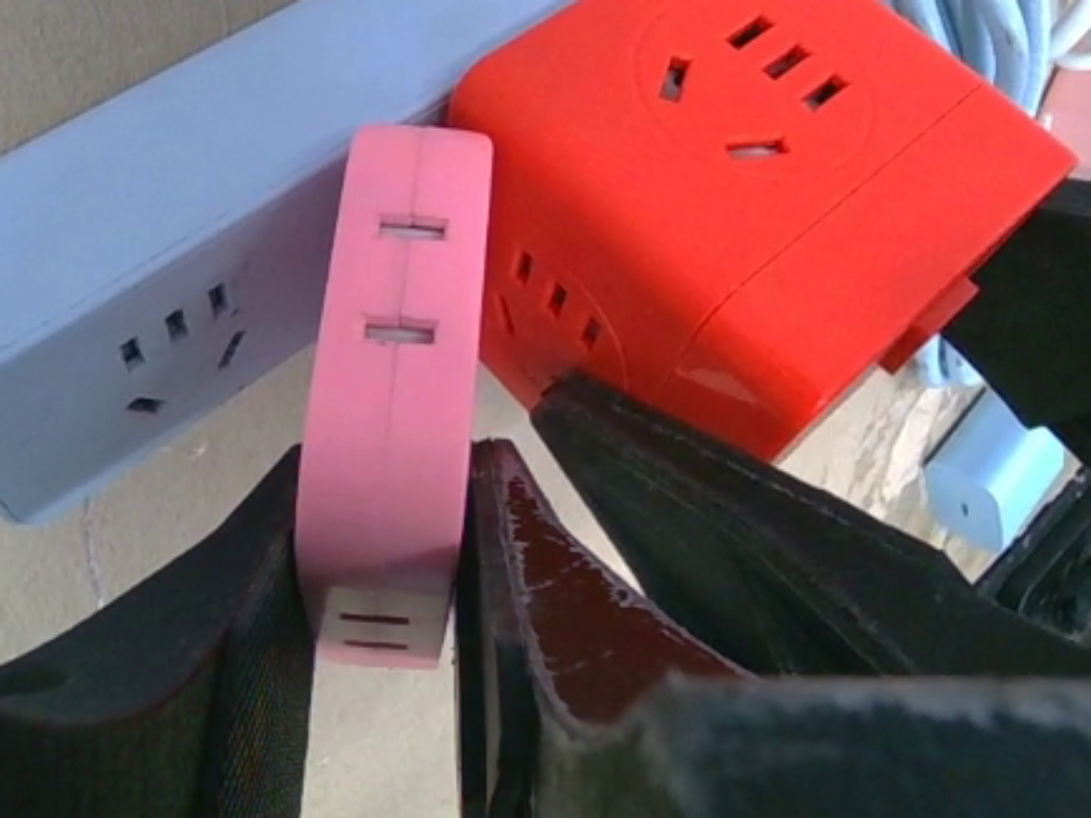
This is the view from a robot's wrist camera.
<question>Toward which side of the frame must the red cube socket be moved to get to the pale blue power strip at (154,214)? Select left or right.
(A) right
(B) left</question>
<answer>(B) left</answer>
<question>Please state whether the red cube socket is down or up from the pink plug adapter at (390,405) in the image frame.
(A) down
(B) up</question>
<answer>(B) up</answer>
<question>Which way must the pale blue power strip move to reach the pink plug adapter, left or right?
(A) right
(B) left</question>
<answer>(A) right</answer>
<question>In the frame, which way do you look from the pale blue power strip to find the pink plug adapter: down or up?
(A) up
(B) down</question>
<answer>(B) down</answer>
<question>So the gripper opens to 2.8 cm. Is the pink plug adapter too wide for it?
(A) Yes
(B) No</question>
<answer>(B) No</answer>
